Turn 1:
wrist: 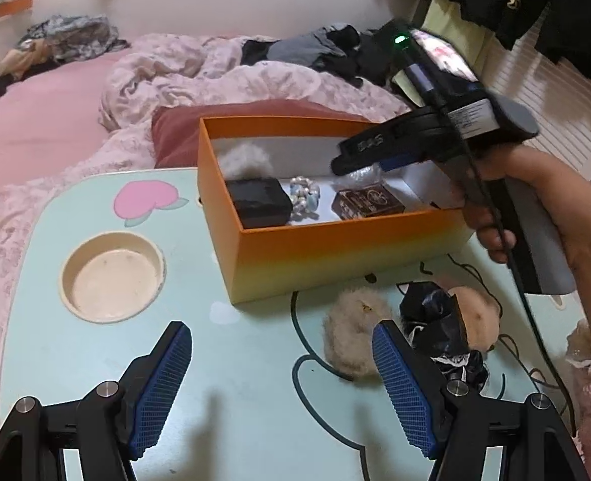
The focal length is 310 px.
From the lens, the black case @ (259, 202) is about 21.9 cm away.
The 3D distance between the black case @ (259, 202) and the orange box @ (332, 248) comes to 6.9 cm.
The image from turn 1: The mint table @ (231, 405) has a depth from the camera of 14.6 cm.
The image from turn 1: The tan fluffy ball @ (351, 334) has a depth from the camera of 16.6 cm.
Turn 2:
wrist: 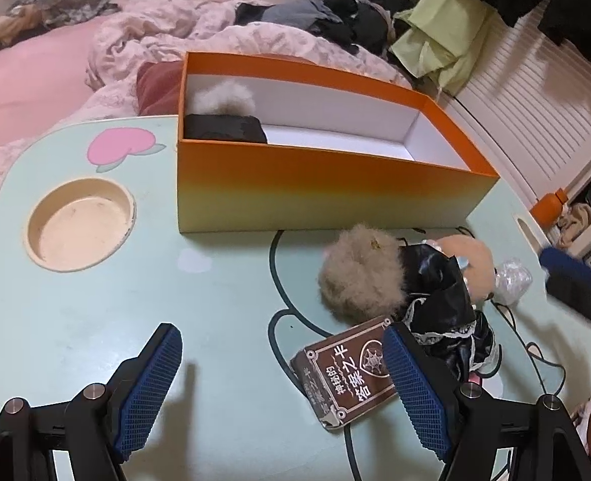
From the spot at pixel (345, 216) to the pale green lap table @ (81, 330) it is 16.7 cm.
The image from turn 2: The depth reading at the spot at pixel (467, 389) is 7.0 cm.
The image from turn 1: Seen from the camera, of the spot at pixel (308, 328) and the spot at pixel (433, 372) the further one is the spot at pixel (308, 328).
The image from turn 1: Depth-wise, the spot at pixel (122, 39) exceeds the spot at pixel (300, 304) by 77.0 cm.
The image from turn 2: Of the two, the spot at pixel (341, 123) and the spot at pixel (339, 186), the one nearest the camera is the spot at pixel (339, 186).
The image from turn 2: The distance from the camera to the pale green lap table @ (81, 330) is 12.2 cm.
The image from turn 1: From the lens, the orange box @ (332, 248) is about 18.0 cm away.
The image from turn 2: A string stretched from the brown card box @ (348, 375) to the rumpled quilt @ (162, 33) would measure 81.0 cm.
